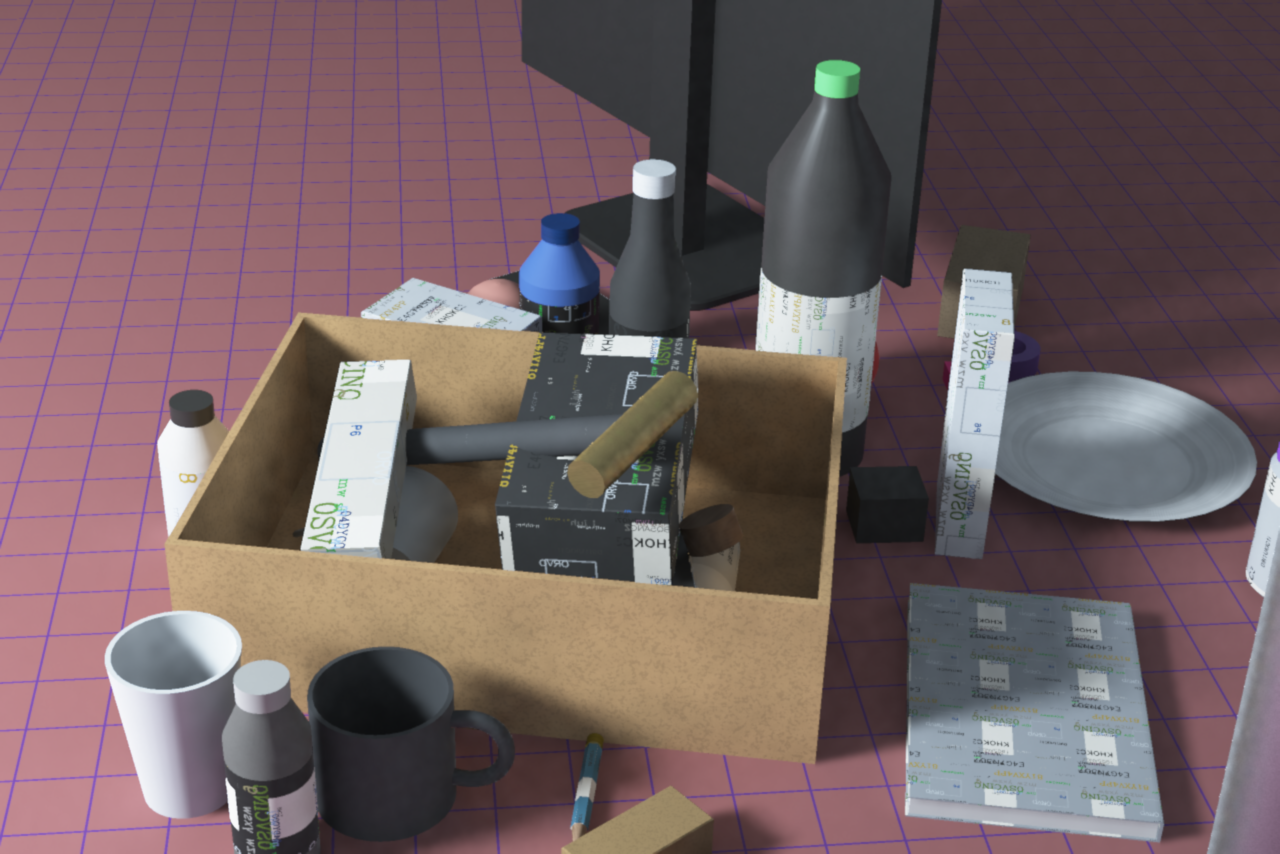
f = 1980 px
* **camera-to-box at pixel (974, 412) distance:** 1.3 m.
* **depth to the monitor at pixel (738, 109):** 1.7 m.
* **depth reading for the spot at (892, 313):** 1.7 m.
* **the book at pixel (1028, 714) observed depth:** 1.2 m.
